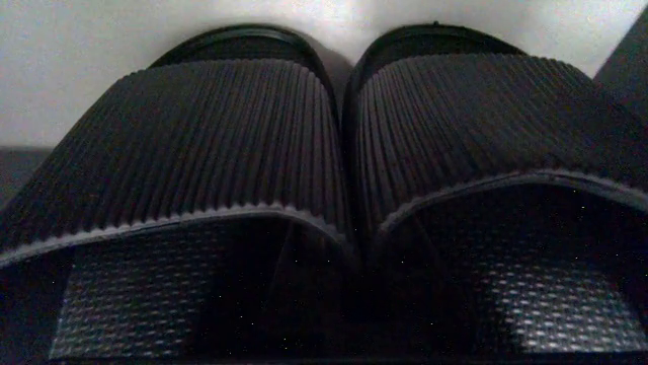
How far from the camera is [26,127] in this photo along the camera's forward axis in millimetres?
199

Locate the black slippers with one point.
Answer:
(224, 152)

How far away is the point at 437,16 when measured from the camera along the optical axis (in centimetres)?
16.8

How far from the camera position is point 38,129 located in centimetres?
20.0
